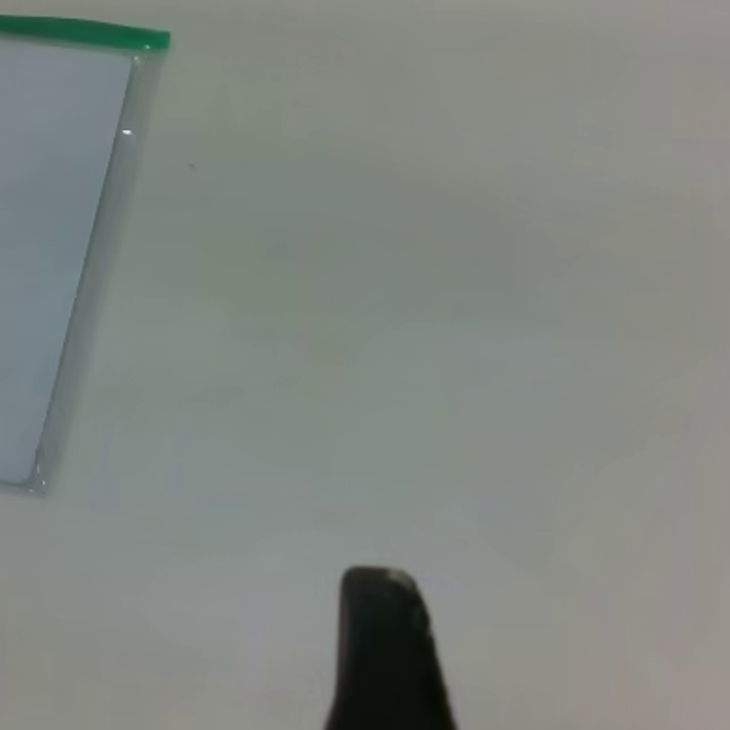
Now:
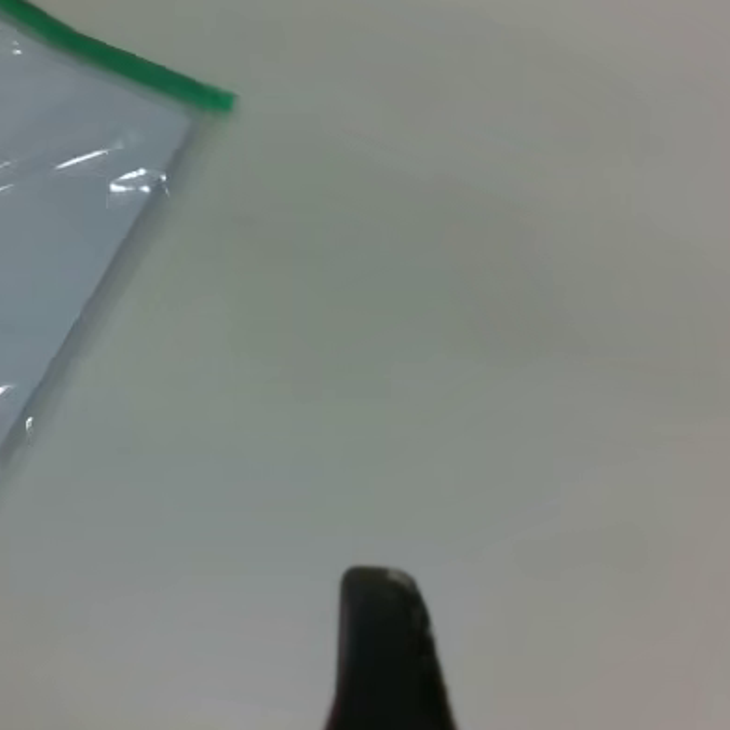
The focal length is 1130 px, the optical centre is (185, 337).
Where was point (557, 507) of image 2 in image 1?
[528, 378]
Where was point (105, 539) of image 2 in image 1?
[112, 480]
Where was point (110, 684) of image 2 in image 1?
[139, 610]
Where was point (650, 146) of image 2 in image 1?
[563, 31]
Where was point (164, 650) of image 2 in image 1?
[184, 572]
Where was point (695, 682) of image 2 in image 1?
[681, 515]
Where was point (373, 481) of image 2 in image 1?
[353, 384]
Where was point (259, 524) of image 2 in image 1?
[254, 442]
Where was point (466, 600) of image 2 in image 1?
[456, 477]
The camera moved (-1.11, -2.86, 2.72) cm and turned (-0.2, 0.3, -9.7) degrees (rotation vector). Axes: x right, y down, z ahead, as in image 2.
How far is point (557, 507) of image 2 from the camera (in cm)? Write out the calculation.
Same point in image 1: (528, 378)
Lens distortion: small
Without the rotation = (528, 378) rotated by (0.2, -0.3, 9.7) degrees = (510, 431)
Disparity in y = 431 − 507 = -76 px
Pixels from centre = 431 − 337 = 94 px
Depth = (focal length × move down − pixels from centre × move ahead) / disparity = (1130 × (-2.86) − 94 × 2.72) / (-76) = (-3231.8 − 255.68) / (-76) = -3487.48 / (-76) = 45.9 cm
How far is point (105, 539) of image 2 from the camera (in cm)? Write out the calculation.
Same point in image 1: (112, 480)
Lens distortion: small
Without the rotation = (112, 480) rotated by (0.2, -0.3, 9.7) degrees = (83, 461)
Disparity in y = 461 − 539 = -78 px
Pixels from centre = 461 − 337 = 124 px
Depth = (focal length × move down − pixels from centre × move ahead) / disparity = (1130 × (-2.86) − 124 × 2.72) / (-78) = (-3231.8 − 337.28) / (-78) = -3569.08 / (-78) = 45.8 cm
